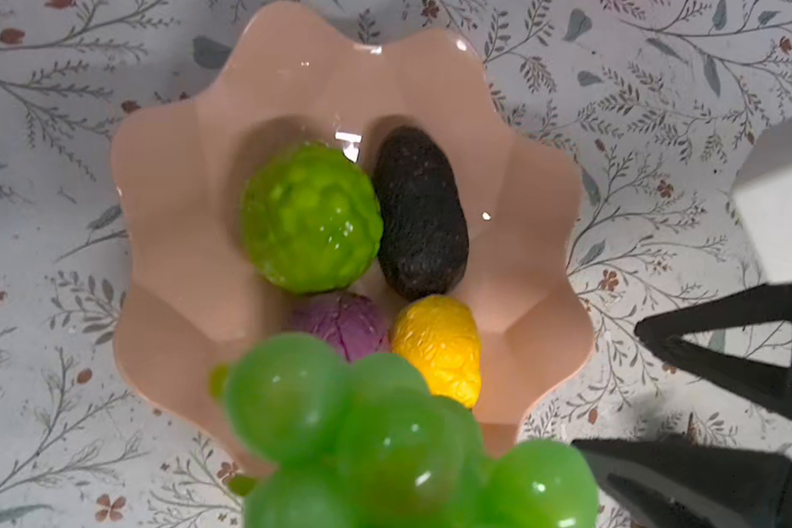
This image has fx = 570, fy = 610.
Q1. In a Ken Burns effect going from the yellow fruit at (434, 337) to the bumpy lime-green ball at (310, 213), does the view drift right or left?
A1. Left.

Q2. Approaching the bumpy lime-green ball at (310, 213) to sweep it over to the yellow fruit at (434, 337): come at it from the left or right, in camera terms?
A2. Left.

